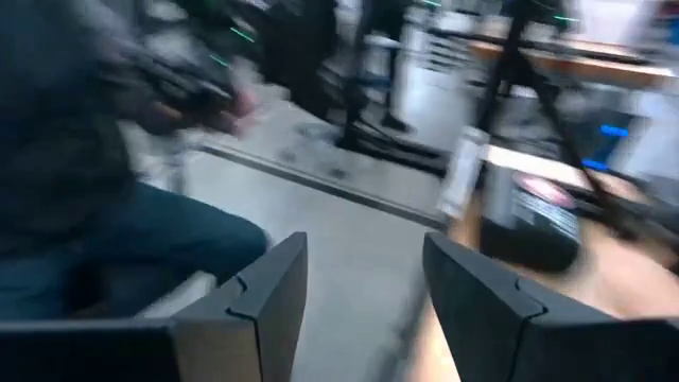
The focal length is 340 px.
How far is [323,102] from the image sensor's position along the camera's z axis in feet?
5.621

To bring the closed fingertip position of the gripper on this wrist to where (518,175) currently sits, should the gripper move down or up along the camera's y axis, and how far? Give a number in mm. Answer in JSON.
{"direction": "up", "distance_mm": 40}

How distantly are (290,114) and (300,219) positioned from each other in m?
1.308

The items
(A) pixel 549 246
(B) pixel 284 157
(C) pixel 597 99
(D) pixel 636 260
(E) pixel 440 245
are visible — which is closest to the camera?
(E) pixel 440 245

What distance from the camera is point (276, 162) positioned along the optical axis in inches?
86.02

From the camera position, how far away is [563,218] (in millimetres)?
470

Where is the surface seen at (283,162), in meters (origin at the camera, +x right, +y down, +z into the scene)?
(-0.343, -0.165, 2.190)

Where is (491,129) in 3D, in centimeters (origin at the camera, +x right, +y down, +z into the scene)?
(24.8, -9.5, 55.4)

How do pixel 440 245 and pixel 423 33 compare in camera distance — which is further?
pixel 423 33

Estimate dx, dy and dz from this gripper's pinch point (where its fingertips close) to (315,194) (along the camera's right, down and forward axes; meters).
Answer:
(-0.135, 0.013, 1.822)

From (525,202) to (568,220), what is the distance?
0.186 ft

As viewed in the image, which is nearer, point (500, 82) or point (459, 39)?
point (500, 82)

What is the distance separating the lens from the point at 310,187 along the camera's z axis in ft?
6.520

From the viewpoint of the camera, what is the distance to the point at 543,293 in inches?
2.66

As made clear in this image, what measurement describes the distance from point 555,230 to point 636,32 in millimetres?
1913

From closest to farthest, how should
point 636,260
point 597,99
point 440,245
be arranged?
1. point 440,245
2. point 636,260
3. point 597,99

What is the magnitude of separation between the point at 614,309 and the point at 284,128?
235.4 centimetres

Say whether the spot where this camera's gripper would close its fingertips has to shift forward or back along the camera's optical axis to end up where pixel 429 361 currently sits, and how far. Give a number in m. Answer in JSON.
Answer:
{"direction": "forward", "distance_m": 0.242}

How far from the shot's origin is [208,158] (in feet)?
7.137

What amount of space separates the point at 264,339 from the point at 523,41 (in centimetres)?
54.2

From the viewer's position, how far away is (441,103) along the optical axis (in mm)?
2085

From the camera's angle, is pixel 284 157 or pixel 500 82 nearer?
pixel 500 82

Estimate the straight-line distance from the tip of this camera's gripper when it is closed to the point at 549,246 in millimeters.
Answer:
413

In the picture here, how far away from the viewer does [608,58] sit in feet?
5.105

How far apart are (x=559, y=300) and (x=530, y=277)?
0.458m

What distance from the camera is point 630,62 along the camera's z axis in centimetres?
153.7

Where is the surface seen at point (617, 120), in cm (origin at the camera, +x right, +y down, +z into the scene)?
(128.2, -31.3, 156.4)
